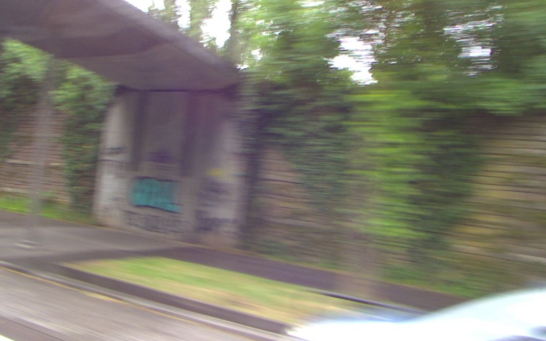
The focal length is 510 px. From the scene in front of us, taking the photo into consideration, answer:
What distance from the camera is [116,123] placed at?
657 inches

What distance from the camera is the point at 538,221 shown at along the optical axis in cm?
1113

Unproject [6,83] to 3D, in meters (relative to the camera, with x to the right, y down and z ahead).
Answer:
(-11.20, -3.51, 21.00)

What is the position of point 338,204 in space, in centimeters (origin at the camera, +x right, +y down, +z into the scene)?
(164, 83, 1314)

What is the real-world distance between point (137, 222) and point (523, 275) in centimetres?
1041

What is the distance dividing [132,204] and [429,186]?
874 centimetres

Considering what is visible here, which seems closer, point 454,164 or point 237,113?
point 454,164

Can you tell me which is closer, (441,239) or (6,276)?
(6,276)

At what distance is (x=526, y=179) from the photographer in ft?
37.5

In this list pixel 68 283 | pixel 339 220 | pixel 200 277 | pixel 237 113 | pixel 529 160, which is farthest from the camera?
pixel 237 113

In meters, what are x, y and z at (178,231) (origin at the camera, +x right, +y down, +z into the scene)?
(-2.76, 1.71, 14.60)

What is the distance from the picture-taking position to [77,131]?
1826 cm

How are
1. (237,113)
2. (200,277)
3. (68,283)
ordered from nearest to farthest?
(68,283) < (200,277) < (237,113)

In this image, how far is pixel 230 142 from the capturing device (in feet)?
47.5

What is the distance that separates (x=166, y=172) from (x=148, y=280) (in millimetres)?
7351

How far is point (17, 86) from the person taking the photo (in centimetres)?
2183

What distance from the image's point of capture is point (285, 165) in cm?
1415

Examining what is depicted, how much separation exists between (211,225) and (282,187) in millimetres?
2374

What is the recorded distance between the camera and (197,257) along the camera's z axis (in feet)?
39.7

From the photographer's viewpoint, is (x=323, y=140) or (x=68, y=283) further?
(x=323, y=140)

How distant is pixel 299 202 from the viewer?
539 inches

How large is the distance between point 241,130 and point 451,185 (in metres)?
5.61

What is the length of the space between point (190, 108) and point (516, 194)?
345 inches
